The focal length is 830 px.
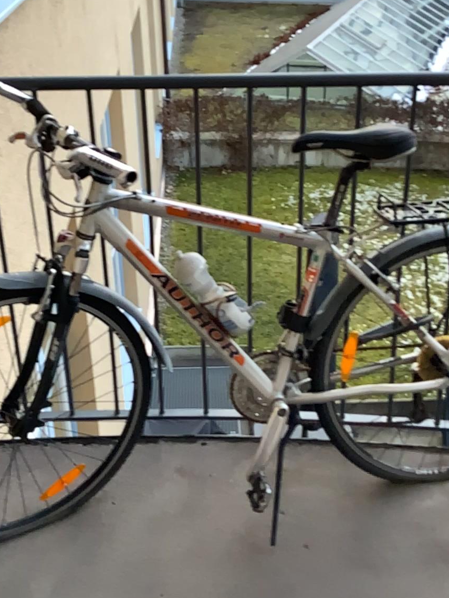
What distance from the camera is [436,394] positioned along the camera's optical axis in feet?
7.66

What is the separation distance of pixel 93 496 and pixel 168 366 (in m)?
0.45

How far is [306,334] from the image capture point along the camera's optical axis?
2011 mm

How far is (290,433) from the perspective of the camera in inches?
90.1

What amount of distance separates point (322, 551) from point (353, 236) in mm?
735

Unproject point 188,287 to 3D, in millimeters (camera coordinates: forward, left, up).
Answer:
(1913, 83, 26)

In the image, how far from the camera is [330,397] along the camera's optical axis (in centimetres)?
214

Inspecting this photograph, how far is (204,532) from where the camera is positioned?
204 cm

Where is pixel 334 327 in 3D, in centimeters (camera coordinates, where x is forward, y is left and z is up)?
(202, -26, -7)

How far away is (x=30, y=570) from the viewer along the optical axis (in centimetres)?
194

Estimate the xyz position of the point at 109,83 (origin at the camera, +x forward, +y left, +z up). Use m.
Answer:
(1.82, 0.26, 0.48)

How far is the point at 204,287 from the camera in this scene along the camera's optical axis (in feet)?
6.32

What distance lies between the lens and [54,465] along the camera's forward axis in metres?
2.25

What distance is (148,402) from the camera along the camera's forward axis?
2330 millimetres
